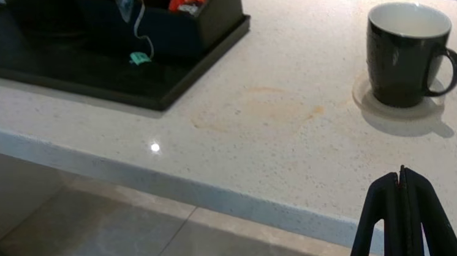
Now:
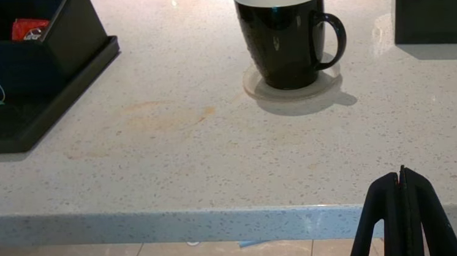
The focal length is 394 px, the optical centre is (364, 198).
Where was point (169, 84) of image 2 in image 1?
[287, 75]
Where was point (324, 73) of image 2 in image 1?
[430, 99]
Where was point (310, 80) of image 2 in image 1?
[415, 102]
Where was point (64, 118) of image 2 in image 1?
[195, 86]
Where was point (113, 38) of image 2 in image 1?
[247, 17]
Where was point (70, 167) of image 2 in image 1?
[194, 135]
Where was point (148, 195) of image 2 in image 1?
[254, 180]
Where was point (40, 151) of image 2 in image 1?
[172, 114]
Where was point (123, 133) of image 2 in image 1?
[241, 113]
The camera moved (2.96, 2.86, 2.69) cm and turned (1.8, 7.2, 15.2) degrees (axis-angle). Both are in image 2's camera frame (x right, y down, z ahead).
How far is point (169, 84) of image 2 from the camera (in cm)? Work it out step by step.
In image 1: (287, 75)
Lens distortion: small
Corrected for the turn = (287, 75) rotated by (-1.8, -7.2, -15.2) degrees = (206, 116)
Parallax in x = 206 - 169 = 37 px
Pixels from centre = 206 - 364 = -158 px
Depth = (focal length * move right - pixels from centre * move ahead) / parallax = (394 * 2.96 - (-158) * 2.69) / 37 = (1166.24 - (-425.02)) / 37 = 1591.26 / 37 = 43.0 cm
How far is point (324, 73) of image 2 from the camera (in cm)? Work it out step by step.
In image 1: (430, 99)
Lens distortion: small
Corrected for the turn = (430, 99) rotated by (-1.8, -7.2, -15.2) degrees = (354, 106)
Parallax in y = 106 - 73 = 33 px
Pixels from centre = 106 - 198 = -92 px
Depth = (focal length * move down - pixels from centre * move ahead) / parallax = (394 * 2.86 - (-92) * 2.69) / 33 = (1126.84 - (-247.48)) / 33 = 1374.32 / 33 = 41.6 cm
